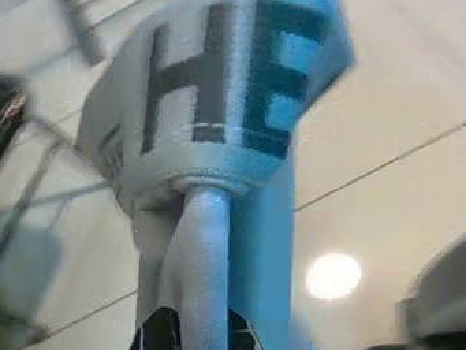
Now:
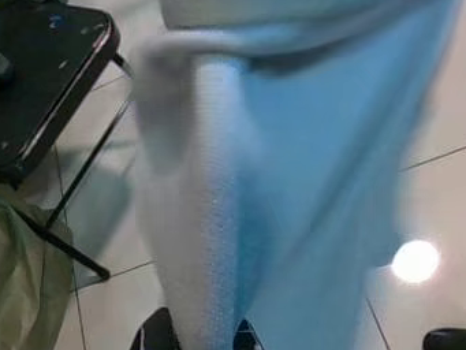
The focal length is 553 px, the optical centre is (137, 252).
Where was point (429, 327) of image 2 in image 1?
[360, 346]
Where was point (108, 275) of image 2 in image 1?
[47, 333]
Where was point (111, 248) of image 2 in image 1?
[46, 305]
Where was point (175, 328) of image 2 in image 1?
on the gripper
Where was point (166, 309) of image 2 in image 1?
on the gripper
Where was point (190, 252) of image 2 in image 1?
moved
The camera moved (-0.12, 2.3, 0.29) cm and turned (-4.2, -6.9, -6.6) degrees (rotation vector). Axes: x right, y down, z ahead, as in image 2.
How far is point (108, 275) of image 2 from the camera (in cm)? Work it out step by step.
In image 1: (47, 333)
Lens distortion: small
With the camera's turn undone = (47, 333) rotated by (4.2, 6.9, 6.6) degrees = (108, 284)
Disparity in y = 284 − 275 = 9 px, too small to triangulate
Depth ≈ 121.1 cm
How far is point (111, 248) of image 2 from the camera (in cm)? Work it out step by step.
In image 1: (46, 305)
Lens distortion: small
With the camera's turn undone = (46, 305) rotated by (4.2, 6.9, 6.6) degrees = (110, 257)
Disparity in y = 257 − 248 = 9 px, too small to triangulate
Depth ≈ 124.7 cm
